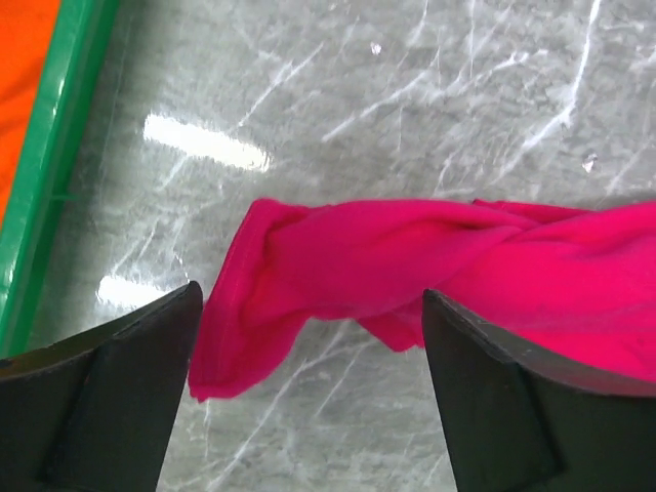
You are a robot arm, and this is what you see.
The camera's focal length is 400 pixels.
* **the orange t-shirt @ column 28, row 21 distance from fingertips (inches):** 8
* **the crimson cloth @ column 559, row 276 distance from fingertips (inches):** 8
* **the green plastic bin @ column 85, row 21 distance from fingertips (inches):** 6
